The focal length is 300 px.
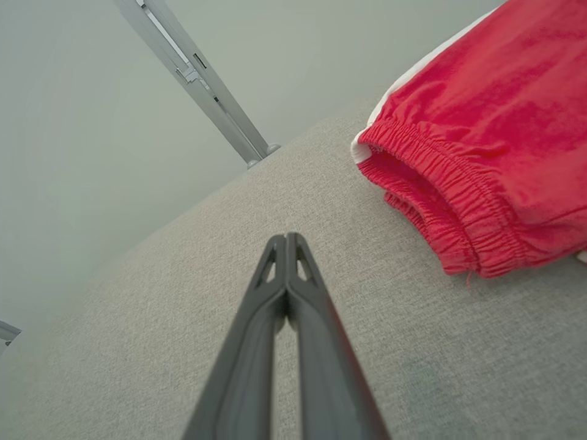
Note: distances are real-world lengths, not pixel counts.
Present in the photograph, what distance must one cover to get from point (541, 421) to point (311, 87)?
2.179 feet

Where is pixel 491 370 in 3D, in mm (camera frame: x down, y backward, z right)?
(67, -135, 88)

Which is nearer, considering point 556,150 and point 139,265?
point 556,150

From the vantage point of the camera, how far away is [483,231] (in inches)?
5.49

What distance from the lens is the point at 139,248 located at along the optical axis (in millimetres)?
435

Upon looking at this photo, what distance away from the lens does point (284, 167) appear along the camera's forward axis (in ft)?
1.16

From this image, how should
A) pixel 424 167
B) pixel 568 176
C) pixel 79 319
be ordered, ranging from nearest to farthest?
pixel 568 176 → pixel 424 167 → pixel 79 319

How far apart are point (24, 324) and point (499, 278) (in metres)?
1.22

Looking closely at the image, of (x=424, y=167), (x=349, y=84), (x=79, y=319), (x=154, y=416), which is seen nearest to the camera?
(x=424, y=167)

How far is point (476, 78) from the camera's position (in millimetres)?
177

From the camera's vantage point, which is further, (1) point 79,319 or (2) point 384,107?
(1) point 79,319

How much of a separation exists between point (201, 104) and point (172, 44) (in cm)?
12.3

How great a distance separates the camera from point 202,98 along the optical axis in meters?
0.62

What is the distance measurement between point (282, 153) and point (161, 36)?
37.4cm

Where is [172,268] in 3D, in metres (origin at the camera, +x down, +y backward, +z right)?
(0.055, -0.330, -0.137)

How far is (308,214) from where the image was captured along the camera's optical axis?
26.2cm

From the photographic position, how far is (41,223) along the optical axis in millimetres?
697

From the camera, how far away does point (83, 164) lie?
639mm

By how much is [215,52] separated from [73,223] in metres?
0.54

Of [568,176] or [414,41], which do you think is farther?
[414,41]

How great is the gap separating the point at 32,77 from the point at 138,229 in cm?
39.4

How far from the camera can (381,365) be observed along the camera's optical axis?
6.24 inches

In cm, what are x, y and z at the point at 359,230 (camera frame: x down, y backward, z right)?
(0.8, -22.2, 4.8)
